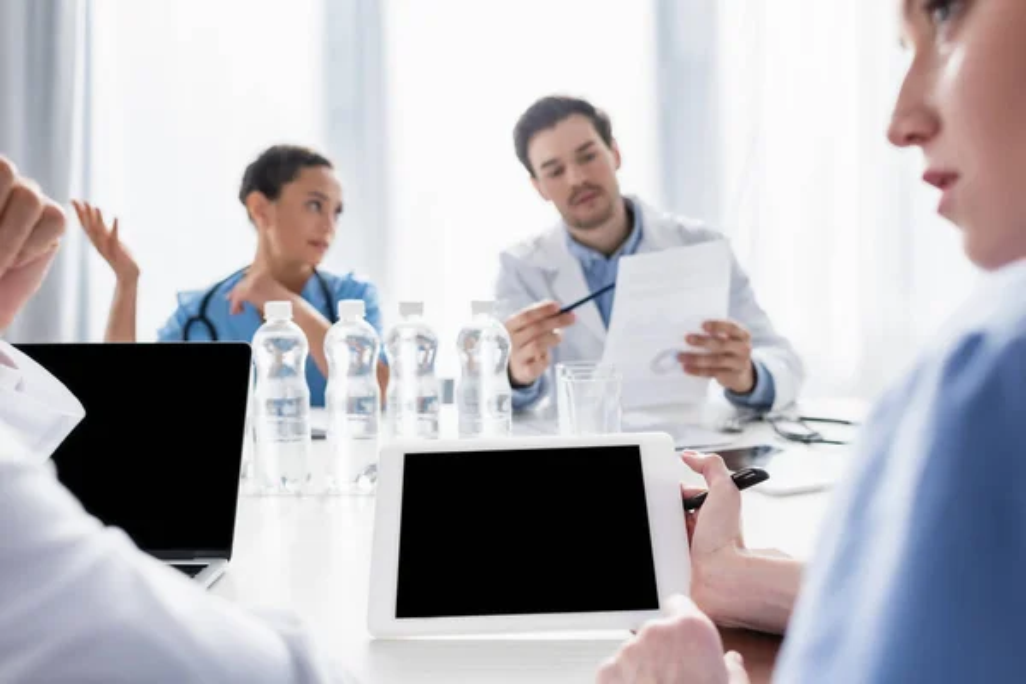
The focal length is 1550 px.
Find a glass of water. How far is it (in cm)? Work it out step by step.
Pixel: (589, 397)
Edges: (580, 361), (595, 433)
Span in the image = √((595 − 580)² + (433 − 361)²) = 74 px
Physical span ≈ 7.7 cm
Distance from the camera = focal length × physical span / span in the image = 1550 × 7.7 / 74 = 161.3 cm
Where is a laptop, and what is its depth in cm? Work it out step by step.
Pixel: (158, 443)
Edges: (117, 344), (214, 580)
Span in the image = √((214 − 117)² + (580 − 344)²) = 255 px
Physical span ≈ 22.0 cm
Distance from the camera = focal length × physical span / span in the image = 1550 × 22.0 / 255 = 133.7 cm
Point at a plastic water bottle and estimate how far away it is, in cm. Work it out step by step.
Pixel: (353, 402)
Edges: (351, 493), (353, 300)
Span in the image = √((353 − 351)² + (493 − 300)²) = 193 px
Physical span ≈ 20.9 cm
Distance from the camera = focal length × physical span / span in the image = 1550 × 20.9 / 193 = 167.8 cm
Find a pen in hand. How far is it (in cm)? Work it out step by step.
Pixel: (737, 479)
Edges: (684, 507), (765, 471)
Span in the image = √((765 − 684)² + (507 − 471)²) = 89 px
Physical span ≈ 7.0 cm
Distance from the camera = focal length × physical span / span in the image = 1550 × 7.0 / 89 = 121.9 cm
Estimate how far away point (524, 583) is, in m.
1.160
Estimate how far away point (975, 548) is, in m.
0.756
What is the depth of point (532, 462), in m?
1.235
